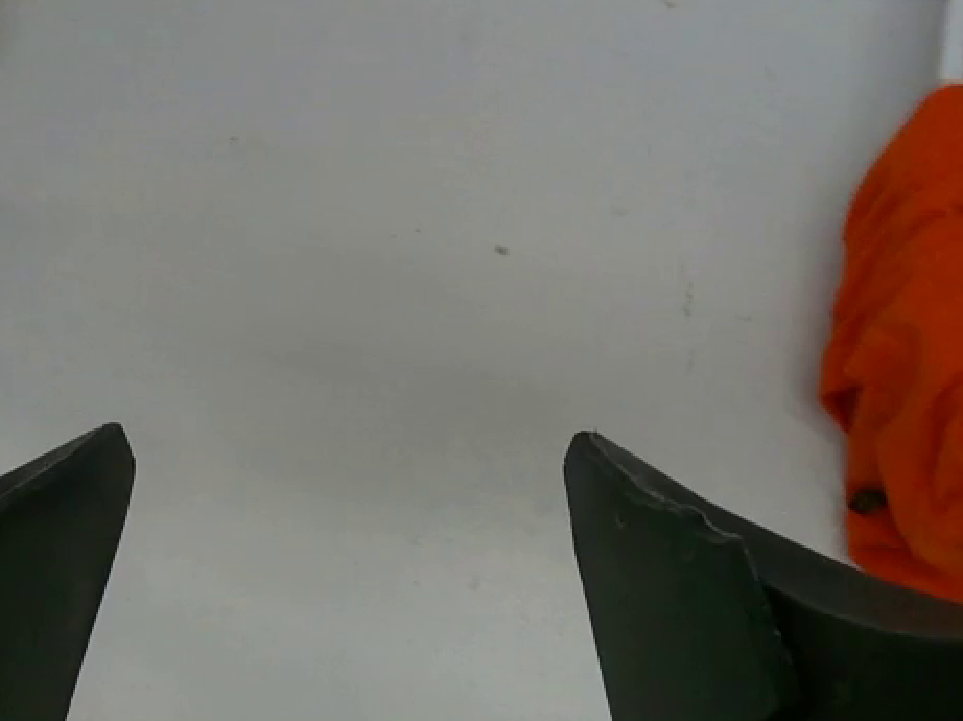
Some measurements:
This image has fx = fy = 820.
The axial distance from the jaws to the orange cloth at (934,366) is 0.13 m.
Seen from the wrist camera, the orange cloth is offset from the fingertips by 0.24 m to the right.
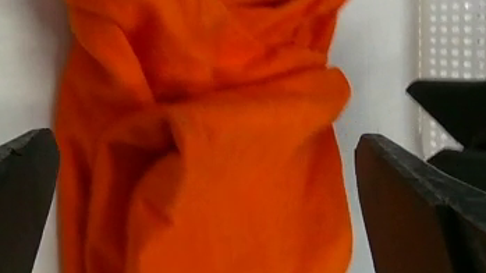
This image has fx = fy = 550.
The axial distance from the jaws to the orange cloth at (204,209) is 0.03 m.
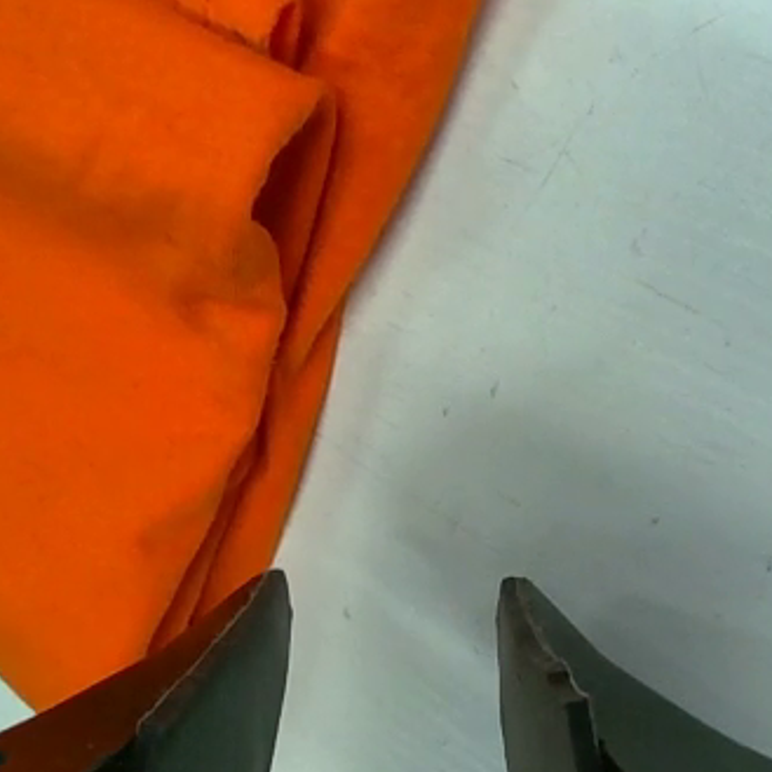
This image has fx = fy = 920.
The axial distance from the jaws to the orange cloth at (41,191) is 0.06 m.
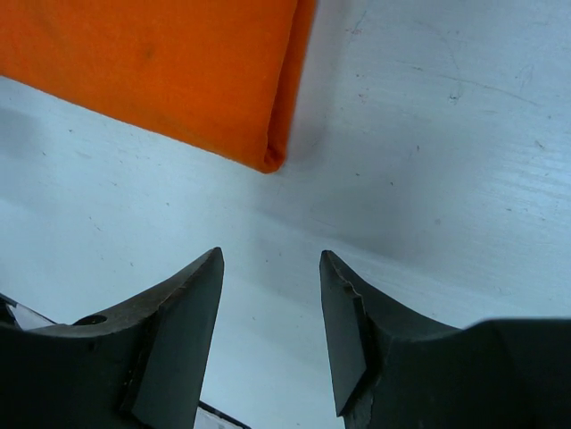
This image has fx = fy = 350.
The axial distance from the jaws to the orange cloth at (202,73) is 0.04 m.
